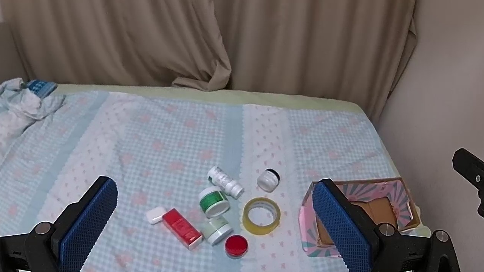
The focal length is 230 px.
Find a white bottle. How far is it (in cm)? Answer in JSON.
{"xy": [216, 176], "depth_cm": 65.2}
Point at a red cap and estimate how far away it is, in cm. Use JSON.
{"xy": [235, 246], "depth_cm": 48.8}
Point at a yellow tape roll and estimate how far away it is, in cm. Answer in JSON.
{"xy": [265, 203], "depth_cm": 61.6}
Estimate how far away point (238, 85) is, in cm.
104.9
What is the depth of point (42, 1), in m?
0.72
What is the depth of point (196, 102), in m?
0.96
